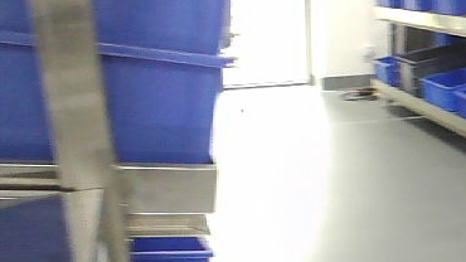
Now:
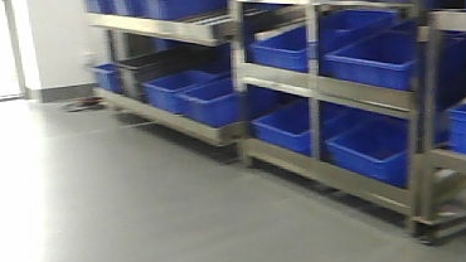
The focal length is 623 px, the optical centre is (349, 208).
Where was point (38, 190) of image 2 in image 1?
[317, 174]
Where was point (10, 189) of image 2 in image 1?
[294, 170]
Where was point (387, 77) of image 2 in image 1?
out of view
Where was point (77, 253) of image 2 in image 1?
[348, 243]
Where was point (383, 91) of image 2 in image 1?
out of view
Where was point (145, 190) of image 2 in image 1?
[412, 187]
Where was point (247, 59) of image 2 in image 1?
out of view
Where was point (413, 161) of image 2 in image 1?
out of view
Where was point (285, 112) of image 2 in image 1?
out of view
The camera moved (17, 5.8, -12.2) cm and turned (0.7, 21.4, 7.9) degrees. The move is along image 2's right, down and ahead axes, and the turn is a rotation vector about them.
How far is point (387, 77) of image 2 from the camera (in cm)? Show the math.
Same point in image 1: out of view, so can't triangulate
Depth ≈ 247.0 cm
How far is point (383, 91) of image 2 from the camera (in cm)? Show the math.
Same point in image 1: out of view, so can't triangulate
Depth ≈ 249.5 cm
